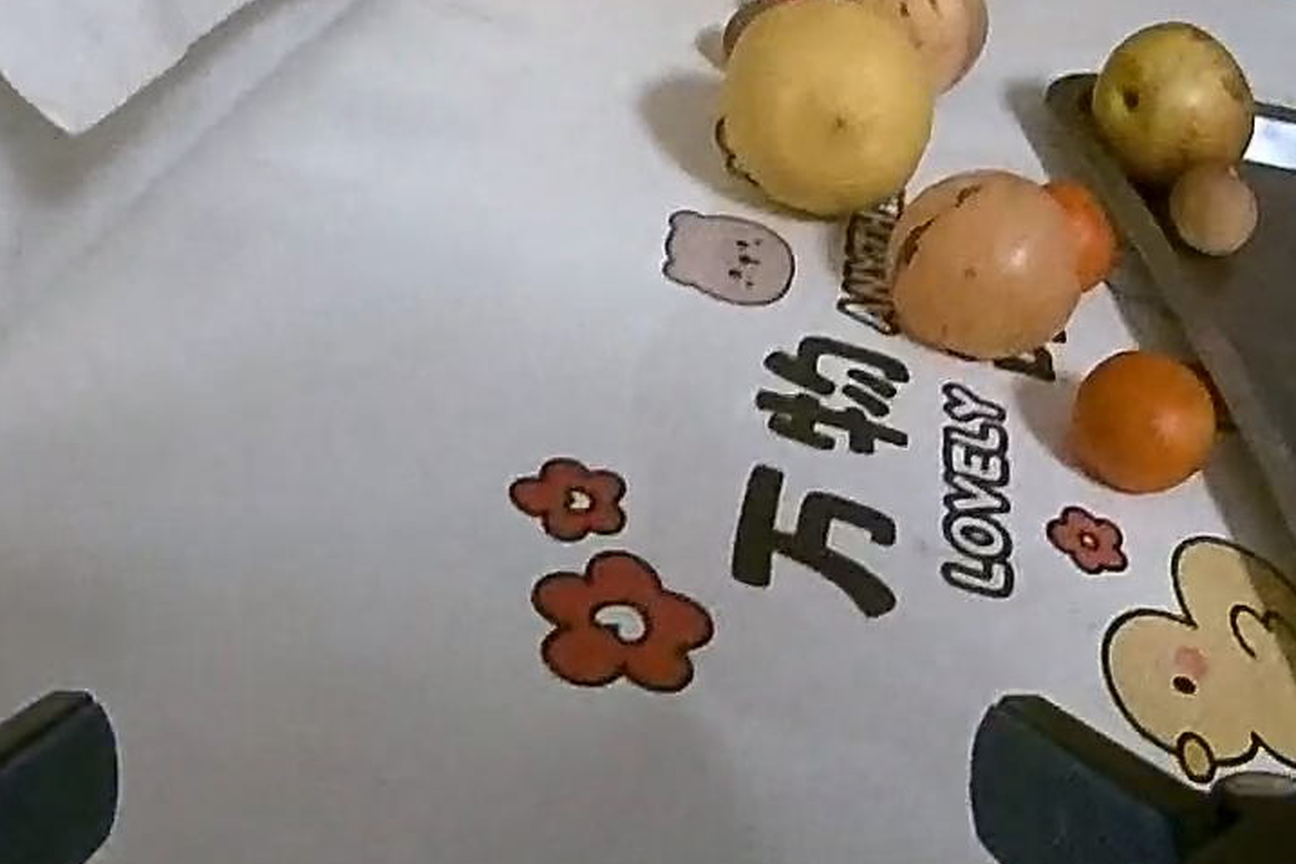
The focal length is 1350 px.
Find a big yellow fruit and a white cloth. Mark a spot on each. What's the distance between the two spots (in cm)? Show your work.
Big yellow fruit: at (826, 102), depth ≈ 31.1 cm
White cloth: at (216, 494), depth ≈ 23.4 cm
Difference across the image ≈ 15.3 cm
Depth difference = 31.1 − 23.4 = 7.7 cm
Straight-line distance = √(difference across the image² + depth difference²) = √(15.3² + 7.7²) = 17.1 cm
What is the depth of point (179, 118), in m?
0.313
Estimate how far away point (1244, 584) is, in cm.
25.7
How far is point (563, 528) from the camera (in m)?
0.242
